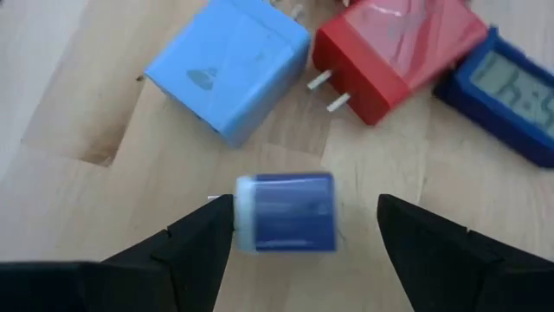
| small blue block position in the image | (286, 212) |
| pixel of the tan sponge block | not visible |
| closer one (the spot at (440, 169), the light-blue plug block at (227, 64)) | the light-blue plug block at (227, 64) |
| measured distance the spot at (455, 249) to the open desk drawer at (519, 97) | not in the image |
